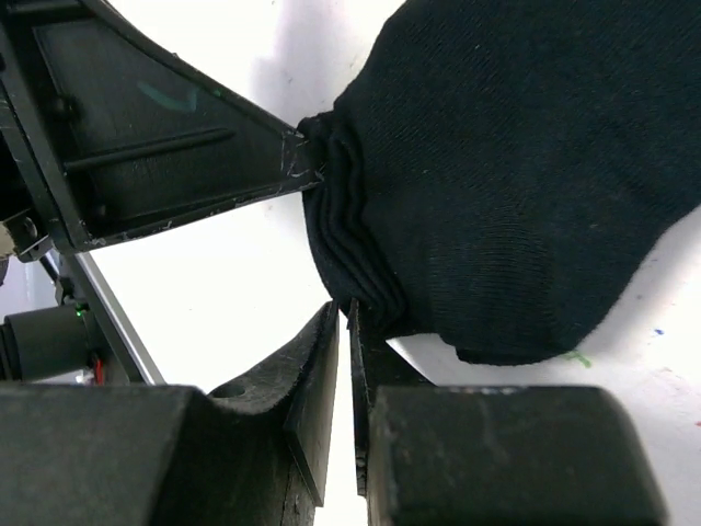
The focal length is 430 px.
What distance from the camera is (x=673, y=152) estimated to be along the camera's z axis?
0.286 ft

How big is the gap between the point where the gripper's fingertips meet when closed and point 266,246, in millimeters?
70

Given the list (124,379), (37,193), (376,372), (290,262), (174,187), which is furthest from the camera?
(124,379)

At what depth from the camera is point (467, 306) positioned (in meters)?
0.118

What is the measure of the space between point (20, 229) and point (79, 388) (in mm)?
99

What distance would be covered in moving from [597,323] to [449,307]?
0.122ft

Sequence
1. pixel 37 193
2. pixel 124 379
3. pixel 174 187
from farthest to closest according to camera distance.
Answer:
pixel 124 379, pixel 174 187, pixel 37 193

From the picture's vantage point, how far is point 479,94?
0.113 meters

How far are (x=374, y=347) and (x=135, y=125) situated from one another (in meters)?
0.094

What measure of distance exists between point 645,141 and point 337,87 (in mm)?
103

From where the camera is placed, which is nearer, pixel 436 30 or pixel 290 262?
pixel 436 30

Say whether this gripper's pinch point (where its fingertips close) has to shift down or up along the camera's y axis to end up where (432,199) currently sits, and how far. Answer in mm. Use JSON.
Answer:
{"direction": "up", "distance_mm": 36}

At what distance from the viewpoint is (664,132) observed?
0.087 m

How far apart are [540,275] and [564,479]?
8.2cm

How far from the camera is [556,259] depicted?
0.102m

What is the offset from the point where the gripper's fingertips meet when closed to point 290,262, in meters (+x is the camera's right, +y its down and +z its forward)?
(-0.025, -0.018, 0.042)

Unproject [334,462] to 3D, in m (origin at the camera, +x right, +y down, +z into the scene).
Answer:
(-0.011, 0.090, 0.190)

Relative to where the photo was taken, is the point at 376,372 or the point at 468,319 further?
the point at 468,319

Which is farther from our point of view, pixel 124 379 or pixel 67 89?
pixel 124 379

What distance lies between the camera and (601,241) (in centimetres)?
9.6

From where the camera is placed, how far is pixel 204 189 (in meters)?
0.137

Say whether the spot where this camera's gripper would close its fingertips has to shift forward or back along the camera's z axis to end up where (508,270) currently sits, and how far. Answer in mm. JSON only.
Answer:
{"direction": "back", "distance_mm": 40}

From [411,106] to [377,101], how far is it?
1.2cm

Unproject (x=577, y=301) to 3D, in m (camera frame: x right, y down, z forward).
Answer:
(0.052, 0.010, 0.102)

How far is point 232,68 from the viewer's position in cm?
20.2

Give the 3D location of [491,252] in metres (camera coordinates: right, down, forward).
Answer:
(0.034, -0.002, 0.112)

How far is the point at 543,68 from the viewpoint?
101 mm
